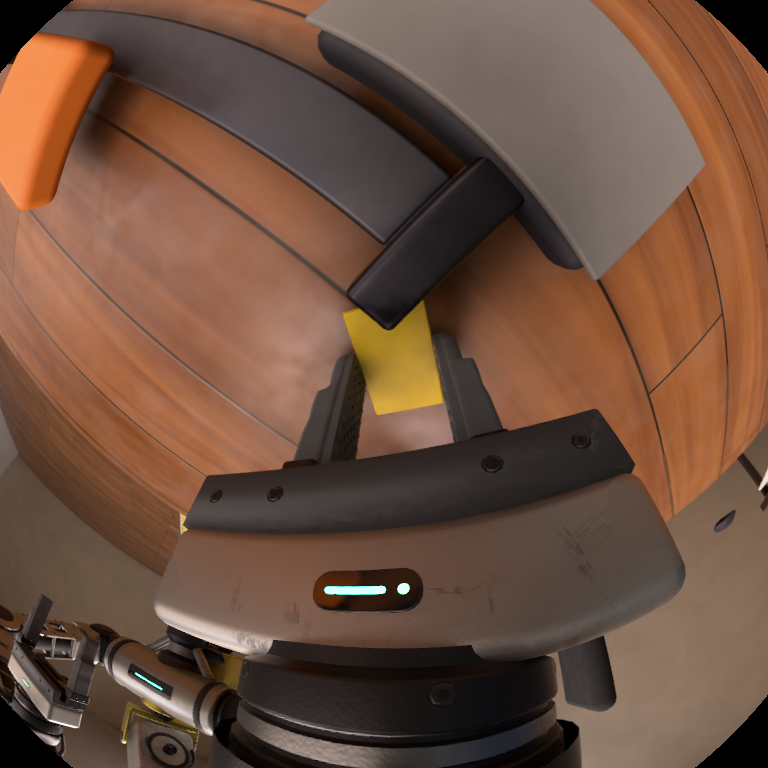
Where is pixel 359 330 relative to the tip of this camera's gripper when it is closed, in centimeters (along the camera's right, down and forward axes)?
(-1.9, -1.4, -1.1)

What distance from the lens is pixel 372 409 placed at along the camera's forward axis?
0.557 ft

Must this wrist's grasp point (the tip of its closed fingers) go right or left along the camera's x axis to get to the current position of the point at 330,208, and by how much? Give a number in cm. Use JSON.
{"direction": "left", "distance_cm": 3.0}

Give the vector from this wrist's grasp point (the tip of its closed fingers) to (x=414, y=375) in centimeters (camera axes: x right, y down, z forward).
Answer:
(0.9, 0.8, 0.1)

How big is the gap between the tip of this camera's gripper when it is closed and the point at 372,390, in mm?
22

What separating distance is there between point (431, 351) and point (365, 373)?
3.6 centimetres

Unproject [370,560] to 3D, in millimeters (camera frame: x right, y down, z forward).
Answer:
(-2, 31, 46)

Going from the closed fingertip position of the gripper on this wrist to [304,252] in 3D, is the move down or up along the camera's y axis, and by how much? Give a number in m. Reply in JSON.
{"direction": "up", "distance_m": 0.048}

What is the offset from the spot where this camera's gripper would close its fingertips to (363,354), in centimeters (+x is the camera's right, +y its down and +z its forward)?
(-1.7, -0.3, -0.4)

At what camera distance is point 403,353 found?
0.147 metres

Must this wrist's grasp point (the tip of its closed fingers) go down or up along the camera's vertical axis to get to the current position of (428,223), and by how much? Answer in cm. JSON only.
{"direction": "up", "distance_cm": 3.8}

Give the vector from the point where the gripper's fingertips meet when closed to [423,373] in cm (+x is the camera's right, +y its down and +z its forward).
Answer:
(1.3, 0.7, 0.1)

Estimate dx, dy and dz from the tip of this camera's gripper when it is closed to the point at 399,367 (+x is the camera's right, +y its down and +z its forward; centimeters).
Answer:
(0.1, 0.4, -0.1)

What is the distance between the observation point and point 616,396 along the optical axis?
0.520 feet

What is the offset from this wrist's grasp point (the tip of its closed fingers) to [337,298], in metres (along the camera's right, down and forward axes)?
(-0.029, -0.028, -0.016)

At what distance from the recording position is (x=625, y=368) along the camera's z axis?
14.7 cm

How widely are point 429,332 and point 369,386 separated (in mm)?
43

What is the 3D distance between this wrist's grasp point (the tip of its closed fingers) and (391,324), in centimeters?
5.0

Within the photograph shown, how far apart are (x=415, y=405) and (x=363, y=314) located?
0.059 metres

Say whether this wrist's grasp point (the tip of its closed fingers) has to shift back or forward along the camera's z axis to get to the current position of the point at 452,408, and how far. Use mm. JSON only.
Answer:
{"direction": "back", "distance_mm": 57}
